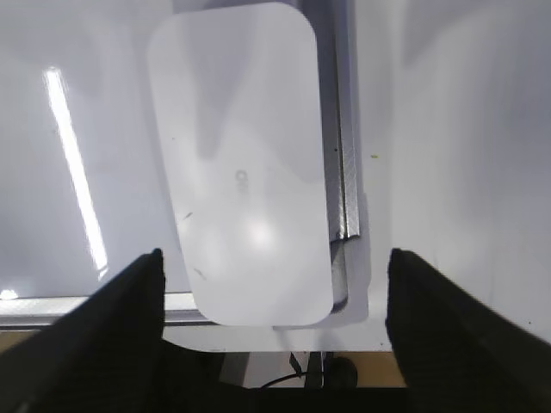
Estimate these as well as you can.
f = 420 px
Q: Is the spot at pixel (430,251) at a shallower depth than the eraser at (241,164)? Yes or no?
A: no
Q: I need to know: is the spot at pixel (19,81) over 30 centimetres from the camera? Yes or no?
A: no
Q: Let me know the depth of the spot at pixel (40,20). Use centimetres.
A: Its depth is about 17.9 centimetres.
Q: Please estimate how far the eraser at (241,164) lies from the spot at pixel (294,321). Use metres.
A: It's about 0.075 metres.
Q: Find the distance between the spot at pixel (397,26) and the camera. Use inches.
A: The depth is 6.8 inches.
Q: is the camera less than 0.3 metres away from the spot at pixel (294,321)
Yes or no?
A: yes
